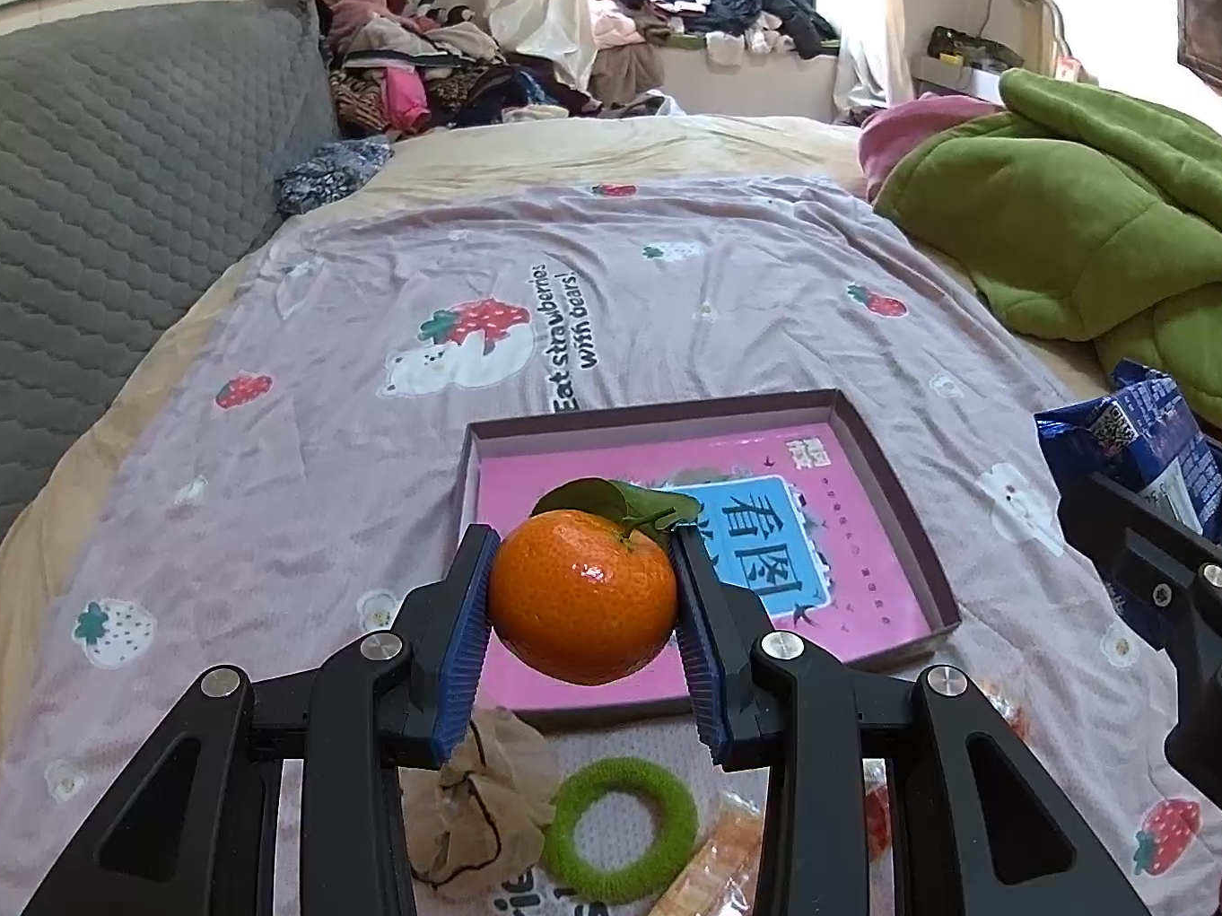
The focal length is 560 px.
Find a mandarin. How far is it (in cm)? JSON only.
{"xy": [584, 608], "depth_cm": 9.3}
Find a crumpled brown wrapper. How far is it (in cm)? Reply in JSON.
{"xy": [476, 806], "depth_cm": 19.6}
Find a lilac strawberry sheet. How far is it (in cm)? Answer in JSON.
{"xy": [382, 465], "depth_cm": 41.9}
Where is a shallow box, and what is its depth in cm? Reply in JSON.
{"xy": [894, 496], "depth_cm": 34.2}
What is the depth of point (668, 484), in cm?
39.4
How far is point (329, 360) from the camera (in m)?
0.538
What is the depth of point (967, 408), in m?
0.426
